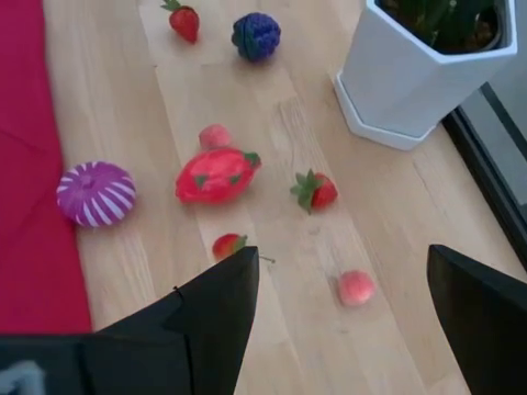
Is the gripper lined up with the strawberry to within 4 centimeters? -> Nope.
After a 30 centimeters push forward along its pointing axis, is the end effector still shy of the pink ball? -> Nope.
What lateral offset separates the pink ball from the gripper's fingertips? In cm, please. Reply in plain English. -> About 3.2 centimeters to the right, I think.
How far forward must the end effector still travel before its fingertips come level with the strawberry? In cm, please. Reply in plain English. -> Around 21.3 centimeters to go.
